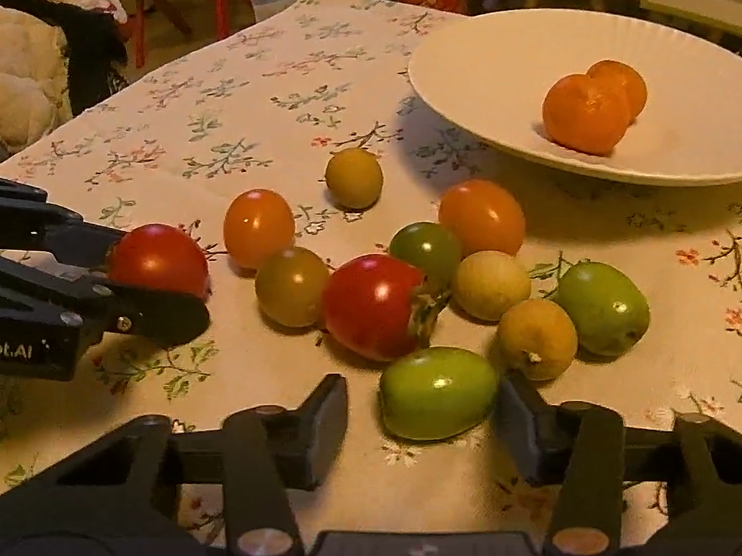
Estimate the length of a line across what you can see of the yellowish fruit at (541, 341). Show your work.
Actual size ≈ 2.6 cm
Endpoints: (500, 319), (574, 359)
Size in the image = √((574 - 500)² + (359 - 319)²) = 84 px
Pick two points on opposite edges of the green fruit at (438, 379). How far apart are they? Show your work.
Actual size ≈ 2.7 cm
Endpoints: (438, 346), (438, 441)
Size in the image = 441 - 346 = 95 px
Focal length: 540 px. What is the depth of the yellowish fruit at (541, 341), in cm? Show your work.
Distance from the camera = focal length × actual size / size in the image = 540 × 2.6 / 84 = 16.7 cm
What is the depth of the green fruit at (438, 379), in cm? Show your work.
Distance from the camera = focal length × actual size / size in the image = 540 × 2.7 / 95 = 15.3 cm
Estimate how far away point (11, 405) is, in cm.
16.3
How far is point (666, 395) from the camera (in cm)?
15.6
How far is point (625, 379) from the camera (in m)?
0.16
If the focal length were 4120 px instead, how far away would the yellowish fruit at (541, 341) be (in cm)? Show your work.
Distance from the camera = focal length × actual size / size in the image = 4120 × 2.6 / 84 = 127.5 cm
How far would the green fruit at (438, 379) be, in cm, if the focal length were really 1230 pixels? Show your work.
Distance from the camera = focal length × actual size / size in the image = 1230 × 2.7 / 95 = 35.0 cm
